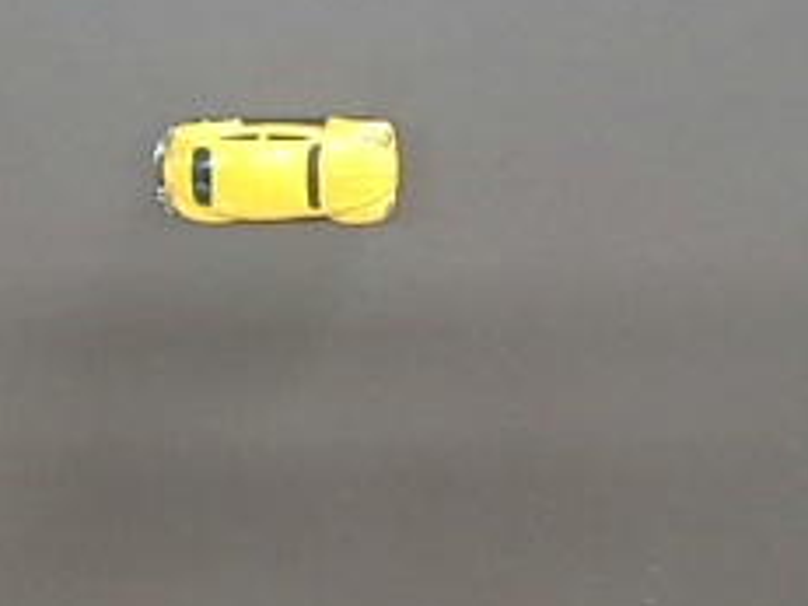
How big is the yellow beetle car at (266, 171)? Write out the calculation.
Physical size ≈ 10.9 cm
Edges: (155, 171), (397, 171)
Size in the image = 397 − 155 = 242 px
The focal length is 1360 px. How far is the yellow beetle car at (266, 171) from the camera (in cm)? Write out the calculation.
Depth = focal length × physical size / size in the image = 1360 × 10.9 / 242 = 61.3 cm
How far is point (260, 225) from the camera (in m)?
0.639
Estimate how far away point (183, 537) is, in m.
0.664
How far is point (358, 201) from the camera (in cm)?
61.0
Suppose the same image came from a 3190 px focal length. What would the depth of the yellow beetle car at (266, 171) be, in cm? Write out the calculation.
Depth = focal length × physical size / size in the image = 3190 × 10.9 / 242 = 143.7 cm
